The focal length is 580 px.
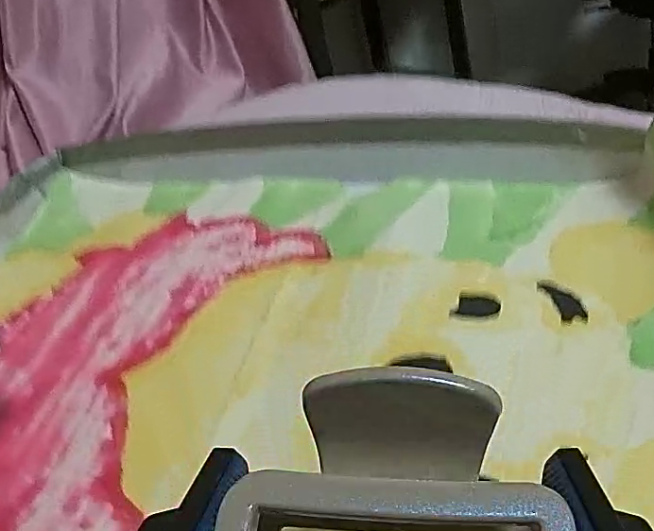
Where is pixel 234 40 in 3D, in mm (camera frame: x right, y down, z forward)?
(-152, -360, 874)

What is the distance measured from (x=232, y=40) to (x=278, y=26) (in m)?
0.082

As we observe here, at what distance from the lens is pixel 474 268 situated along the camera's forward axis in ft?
0.721

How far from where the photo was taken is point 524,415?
15.9 centimetres

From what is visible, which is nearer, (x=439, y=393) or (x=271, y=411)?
(x=439, y=393)

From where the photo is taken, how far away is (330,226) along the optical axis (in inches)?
10.28

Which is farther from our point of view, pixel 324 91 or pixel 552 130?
pixel 324 91

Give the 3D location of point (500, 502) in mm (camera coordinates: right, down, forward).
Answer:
(28, 39, 86)

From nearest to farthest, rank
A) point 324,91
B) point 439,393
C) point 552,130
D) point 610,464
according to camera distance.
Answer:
1. point 439,393
2. point 610,464
3. point 552,130
4. point 324,91

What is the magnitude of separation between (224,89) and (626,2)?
108.0 centimetres

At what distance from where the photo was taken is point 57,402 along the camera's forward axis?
198 mm

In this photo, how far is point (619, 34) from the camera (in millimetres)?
1631

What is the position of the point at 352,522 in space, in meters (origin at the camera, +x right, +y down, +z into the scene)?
(0.004, 0.043, 0.090)

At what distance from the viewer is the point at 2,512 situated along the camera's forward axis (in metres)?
0.157

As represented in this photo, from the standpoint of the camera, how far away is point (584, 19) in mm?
1656

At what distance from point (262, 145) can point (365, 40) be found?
1.735 metres

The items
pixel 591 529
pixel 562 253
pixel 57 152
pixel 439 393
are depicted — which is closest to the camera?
pixel 591 529

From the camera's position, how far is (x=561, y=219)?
237mm

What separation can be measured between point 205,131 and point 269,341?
6.20 inches

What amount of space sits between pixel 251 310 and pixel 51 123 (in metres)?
0.623

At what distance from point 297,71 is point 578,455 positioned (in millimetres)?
849

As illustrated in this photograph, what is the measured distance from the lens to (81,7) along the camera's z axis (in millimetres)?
752
